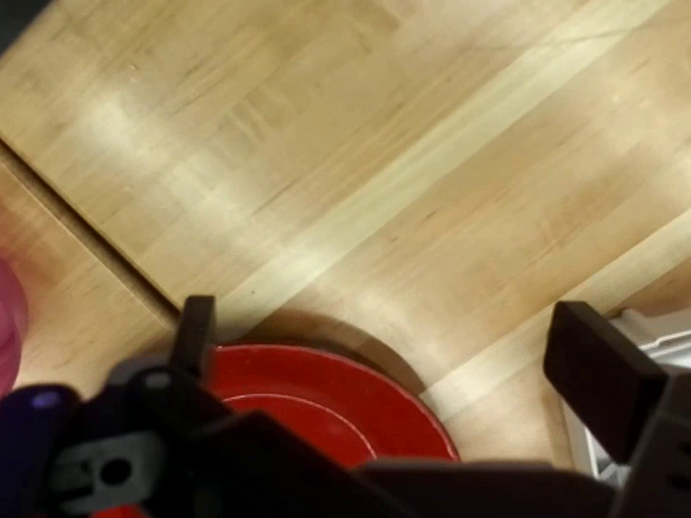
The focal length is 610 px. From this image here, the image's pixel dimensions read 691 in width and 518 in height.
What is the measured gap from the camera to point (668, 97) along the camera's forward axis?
34.9 cm

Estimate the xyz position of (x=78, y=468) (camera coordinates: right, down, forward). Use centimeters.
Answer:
(-4.6, 3.6, 10.0)

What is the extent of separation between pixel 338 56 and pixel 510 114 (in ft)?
0.323

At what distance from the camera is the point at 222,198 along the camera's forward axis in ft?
1.104

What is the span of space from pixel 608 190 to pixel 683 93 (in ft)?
0.201

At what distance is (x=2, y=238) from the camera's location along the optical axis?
12.90 inches

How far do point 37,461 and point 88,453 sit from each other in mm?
16

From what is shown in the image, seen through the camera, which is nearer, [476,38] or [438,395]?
[476,38]

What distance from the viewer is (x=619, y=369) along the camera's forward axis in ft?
0.449

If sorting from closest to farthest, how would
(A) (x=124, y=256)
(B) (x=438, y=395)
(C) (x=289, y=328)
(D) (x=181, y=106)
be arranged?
(D) (x=181, y=106) < (A) (x=124, y=256) < (C) (x=289, y=328) < (B) (x=438, y=395)

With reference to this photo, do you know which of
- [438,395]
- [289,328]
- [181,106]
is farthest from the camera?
[438,395]

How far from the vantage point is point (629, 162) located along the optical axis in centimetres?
35.8

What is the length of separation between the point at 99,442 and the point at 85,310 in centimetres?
27.0

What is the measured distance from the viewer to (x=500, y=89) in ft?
1.103

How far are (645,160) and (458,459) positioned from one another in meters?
0.205

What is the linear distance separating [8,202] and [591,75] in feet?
1.063

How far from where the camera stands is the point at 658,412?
0.108 metres

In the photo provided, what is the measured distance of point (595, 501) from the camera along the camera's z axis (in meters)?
0.092

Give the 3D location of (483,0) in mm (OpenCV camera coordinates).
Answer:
(70, -132, 321)

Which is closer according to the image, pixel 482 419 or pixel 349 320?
pixel 349 320

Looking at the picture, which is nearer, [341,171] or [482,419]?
[341,171]

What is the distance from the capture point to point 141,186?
0.329 meters

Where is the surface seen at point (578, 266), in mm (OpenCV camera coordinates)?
(135, 4, 376)
